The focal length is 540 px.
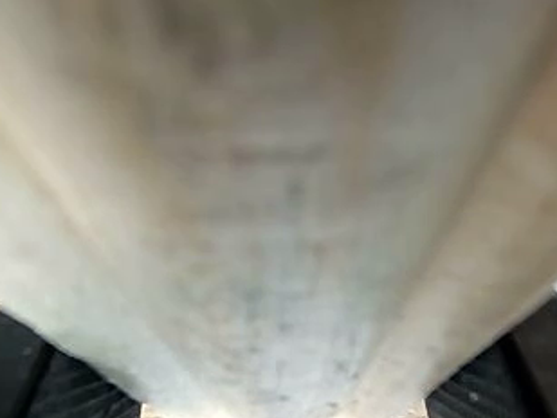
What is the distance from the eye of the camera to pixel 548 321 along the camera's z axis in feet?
0.217

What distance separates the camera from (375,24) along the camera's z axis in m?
0.039

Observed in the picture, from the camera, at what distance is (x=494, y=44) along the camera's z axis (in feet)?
0.135

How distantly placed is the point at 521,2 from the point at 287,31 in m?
0.017

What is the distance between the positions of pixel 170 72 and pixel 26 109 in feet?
0.042

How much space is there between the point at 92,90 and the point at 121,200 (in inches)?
0.44

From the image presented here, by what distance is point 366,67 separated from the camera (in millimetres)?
41

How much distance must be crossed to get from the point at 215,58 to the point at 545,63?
2.6 cm

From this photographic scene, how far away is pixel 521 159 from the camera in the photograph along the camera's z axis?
0.049m

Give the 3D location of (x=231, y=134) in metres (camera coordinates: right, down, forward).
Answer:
(-0.004, -0.006, 0.045)

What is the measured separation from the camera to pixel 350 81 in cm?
4.2

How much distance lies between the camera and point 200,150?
0.046 m

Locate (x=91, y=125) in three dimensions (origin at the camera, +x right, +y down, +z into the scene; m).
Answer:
(-0.016, -0.007, 0.044)

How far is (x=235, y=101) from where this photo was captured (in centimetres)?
4.3

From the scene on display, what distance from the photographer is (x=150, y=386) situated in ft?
0.237

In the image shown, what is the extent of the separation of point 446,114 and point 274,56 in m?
0.015

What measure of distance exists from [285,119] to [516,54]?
1.8cm

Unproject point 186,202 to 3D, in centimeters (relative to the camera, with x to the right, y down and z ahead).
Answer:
(-0.8, -0.1, 4.9)
